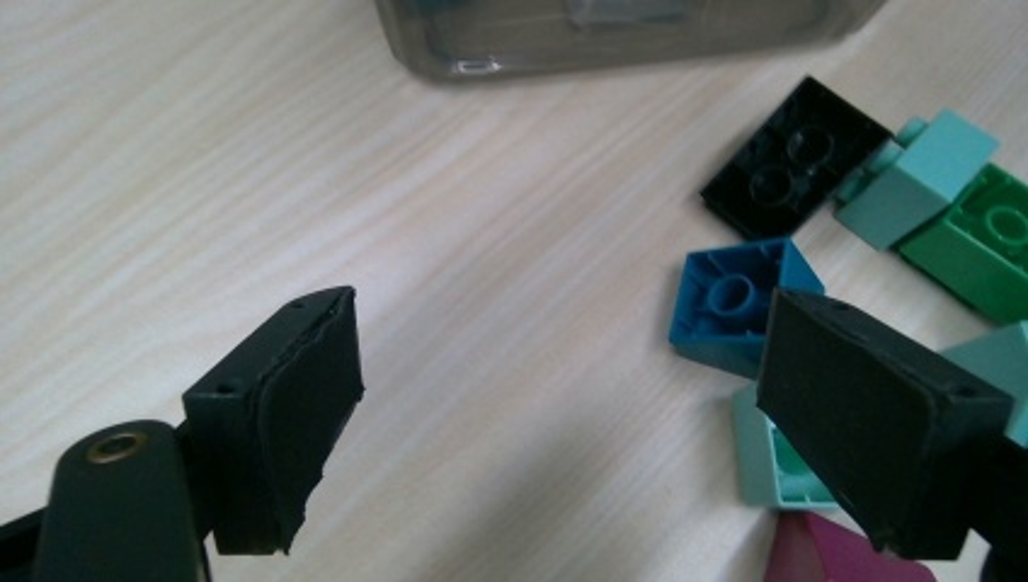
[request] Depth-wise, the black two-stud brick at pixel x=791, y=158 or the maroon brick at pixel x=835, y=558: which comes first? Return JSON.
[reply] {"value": "maroon brick"}
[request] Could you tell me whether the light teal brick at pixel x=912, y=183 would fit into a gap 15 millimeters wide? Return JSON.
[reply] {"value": false}
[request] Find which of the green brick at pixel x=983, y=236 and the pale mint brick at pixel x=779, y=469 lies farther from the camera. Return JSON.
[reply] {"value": "green brick"}
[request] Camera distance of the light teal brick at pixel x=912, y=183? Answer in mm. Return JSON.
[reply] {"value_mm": 156}
